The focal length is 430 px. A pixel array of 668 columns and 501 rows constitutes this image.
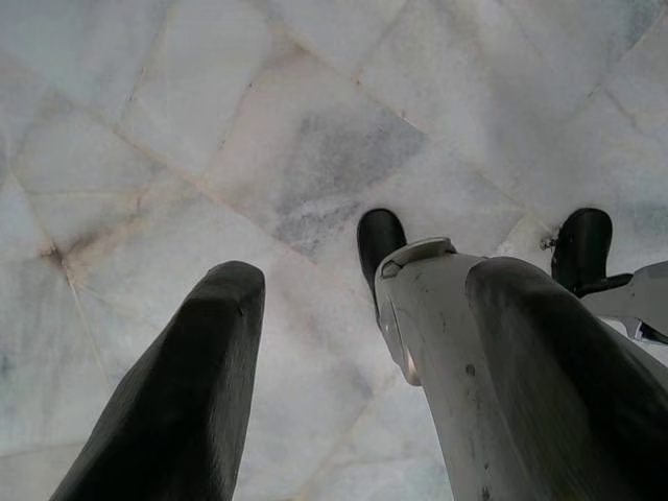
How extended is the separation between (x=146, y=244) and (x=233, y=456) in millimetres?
628

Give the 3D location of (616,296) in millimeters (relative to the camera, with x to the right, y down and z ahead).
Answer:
(307, 53, 468)

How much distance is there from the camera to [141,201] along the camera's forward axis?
2.058 feet

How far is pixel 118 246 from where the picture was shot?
639mm

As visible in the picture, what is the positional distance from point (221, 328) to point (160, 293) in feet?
2.090

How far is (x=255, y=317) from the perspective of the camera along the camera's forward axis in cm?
8.9

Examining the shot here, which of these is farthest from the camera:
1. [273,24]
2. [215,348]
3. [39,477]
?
[39,477]

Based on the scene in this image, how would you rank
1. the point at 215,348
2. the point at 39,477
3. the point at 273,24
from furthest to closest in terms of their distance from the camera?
the point at 39,477
the point at 273,24
the point at 215,348

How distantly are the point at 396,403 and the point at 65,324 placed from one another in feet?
1.752

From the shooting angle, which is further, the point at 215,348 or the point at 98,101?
the point at 98,101

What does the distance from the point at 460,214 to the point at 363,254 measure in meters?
0.152

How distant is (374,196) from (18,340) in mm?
608

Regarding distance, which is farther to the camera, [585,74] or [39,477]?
[39,477]

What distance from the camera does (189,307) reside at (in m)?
0.073

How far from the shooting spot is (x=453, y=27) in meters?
0.575

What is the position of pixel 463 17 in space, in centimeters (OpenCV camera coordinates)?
(16.9, -31.6, 57.2)

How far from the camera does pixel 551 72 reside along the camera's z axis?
1.912 feet

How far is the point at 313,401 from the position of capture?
0.659 m

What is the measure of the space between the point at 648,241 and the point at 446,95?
1.197 feet

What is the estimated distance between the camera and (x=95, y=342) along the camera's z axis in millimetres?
666

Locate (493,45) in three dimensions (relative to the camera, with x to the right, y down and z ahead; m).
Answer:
(0.211, -0.280, 0.578)

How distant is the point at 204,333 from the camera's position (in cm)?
6.6

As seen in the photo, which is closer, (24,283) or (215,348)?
(215,348)
